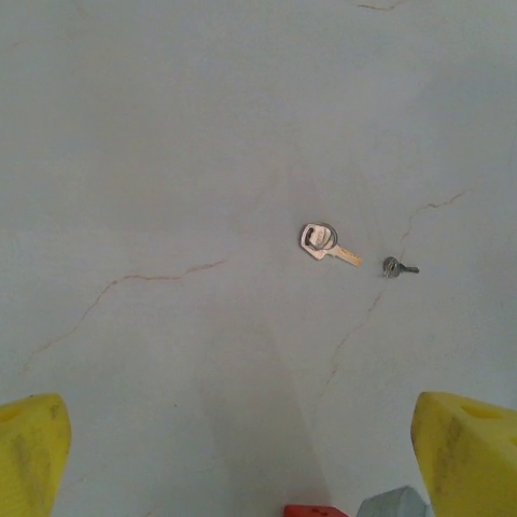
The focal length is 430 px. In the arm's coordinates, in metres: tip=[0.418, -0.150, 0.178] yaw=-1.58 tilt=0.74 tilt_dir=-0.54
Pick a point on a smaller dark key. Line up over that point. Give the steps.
Smaller dark key: pixel (396, 266)
Spot straight below the gripper: (124, 366)
Error right in the image ≈ 0.198 m
Error up in the image ≈ 0.064 m
Image right, in the arm's axes = (cos(yaw), sin(yaw)) = (cos(-1.58), sin(-1.58)) = (-0.009, -1.000)
Image up, in the arm's axes = (-sin(yaw), cos(yaw)) = (1.000, -0.009)
Move = error right × image right + error up × image up = 0.198 × (-0.009, -1.000) + 0.064 × (1.000, -0.009) = (0.062, -0.199) m
Goal = tip + move = (0.418, -0.150) + (0.062, -0.199) = (0.480, -0.349) m
Length of the move = √(0.062² + (-0.199)²) = 0.208 m
Already lined up (within 0.02 m)? 0.208 ≥ 0.02, so no
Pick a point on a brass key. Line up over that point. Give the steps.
Brass key: pixel (327, 243)
Spot straight below the gripper: (124, 366)
Error right in the image ≈ 0.137 m
Error up in the image ≈ 0.077 m
Image right, in the arm's axes = (cos(yaw), sin(yaw)) = (cos(-1.58), sin(-1.58)) = (-0.009, -1.000)
Image up, in the arm's axes = (-sin(yaw), cos(yaw)) = (1.000, -0.009)
Move = error right × image right + error up × image up = 0.137 × (-0.009, -1.000) + 0.077 × (1.000, -0.009) = (0.076, -0.138) m
Goal = tip + move = (0.418, -0.150) + (0.076, -0.138) = (0.494, -0.288) m
Length of the move = √(0.076² + (-0.138)²) = 0.158 m
Already lined up (within 0.02 m)? 0.158 ≥ 0.02, so no
